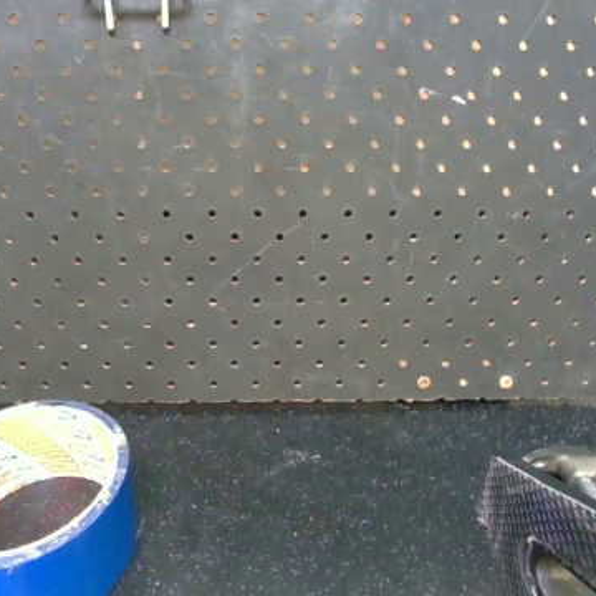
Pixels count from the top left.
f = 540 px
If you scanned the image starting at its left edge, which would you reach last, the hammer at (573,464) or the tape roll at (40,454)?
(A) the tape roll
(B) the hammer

B

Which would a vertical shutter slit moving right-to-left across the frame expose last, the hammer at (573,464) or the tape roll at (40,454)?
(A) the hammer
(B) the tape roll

B

